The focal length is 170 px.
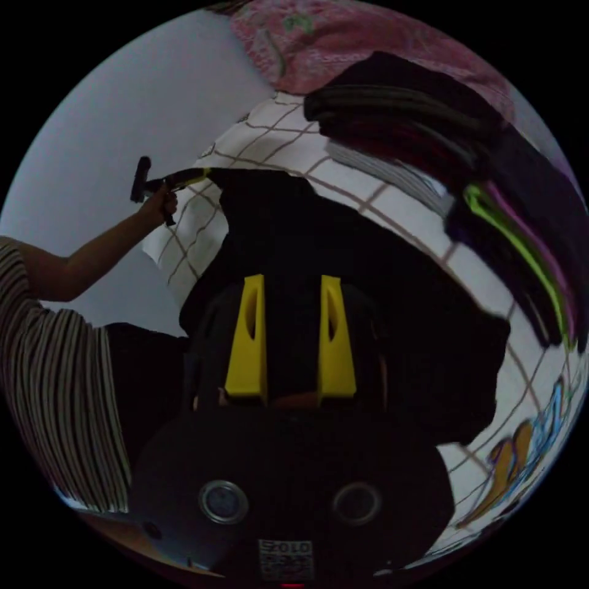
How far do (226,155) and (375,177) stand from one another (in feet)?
2.59

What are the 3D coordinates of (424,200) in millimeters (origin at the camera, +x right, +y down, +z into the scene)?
(339, -259, 324)

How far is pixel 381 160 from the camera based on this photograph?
323 millimetres

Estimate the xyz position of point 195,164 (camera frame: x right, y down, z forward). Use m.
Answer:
(-0.585, -0.823, 0.750)

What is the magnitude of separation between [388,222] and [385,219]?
0.01 m

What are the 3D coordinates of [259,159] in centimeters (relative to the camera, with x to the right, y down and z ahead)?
(-14.2, -61.5, 59.4)

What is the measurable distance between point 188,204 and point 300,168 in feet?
1.98

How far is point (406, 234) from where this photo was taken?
13.87 inches

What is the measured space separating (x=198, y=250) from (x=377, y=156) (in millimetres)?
698

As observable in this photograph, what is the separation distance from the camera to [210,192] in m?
0.67

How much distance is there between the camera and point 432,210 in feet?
1.07

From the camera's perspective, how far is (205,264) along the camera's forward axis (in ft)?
1.95

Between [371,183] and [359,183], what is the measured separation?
0.04m

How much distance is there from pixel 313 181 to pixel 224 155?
2.079ft

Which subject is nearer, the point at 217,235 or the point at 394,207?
the point at 394,207

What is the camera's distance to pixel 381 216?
381 millimetres

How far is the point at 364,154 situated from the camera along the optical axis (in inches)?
13.54

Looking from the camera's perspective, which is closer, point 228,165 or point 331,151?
point 331,151

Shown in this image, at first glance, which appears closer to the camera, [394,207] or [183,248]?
[394,207]

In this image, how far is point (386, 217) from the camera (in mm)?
376

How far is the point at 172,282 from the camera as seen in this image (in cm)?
70.8
